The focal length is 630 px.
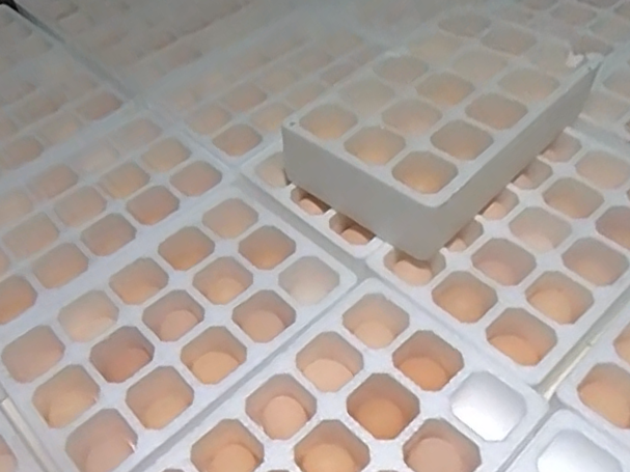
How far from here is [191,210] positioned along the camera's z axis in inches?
25.17

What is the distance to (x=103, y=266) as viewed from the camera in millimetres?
592

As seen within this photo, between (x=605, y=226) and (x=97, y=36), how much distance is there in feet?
2.340

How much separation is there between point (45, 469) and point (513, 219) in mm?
473

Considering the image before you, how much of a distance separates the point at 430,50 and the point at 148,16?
1.368ft

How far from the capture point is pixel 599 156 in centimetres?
68.5

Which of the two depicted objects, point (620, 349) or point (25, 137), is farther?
point (25, 137)

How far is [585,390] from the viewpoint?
0.517 metres

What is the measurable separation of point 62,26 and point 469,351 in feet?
2.483

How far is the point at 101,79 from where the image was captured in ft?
2.673

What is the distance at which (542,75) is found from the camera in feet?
2.188

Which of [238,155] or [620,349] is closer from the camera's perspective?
[620,349]

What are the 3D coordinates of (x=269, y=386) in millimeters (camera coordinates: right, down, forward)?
(-39, 127, 523)

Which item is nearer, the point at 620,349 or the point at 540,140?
the point at 620,349

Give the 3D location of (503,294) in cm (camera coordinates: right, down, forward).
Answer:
(16.4, 5.1, 56.1)

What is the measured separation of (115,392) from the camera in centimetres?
50.2

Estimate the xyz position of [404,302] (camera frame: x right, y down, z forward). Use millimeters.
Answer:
(78, 59, 556)

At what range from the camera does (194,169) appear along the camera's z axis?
2.249 feet

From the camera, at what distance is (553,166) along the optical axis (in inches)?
26.36

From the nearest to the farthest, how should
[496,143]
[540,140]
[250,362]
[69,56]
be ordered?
[250,362] < [496,143] < [540,140] < [69,56]

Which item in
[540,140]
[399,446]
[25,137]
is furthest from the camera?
[25,137]

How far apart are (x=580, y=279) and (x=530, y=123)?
152 mm

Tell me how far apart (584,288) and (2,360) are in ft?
1.690
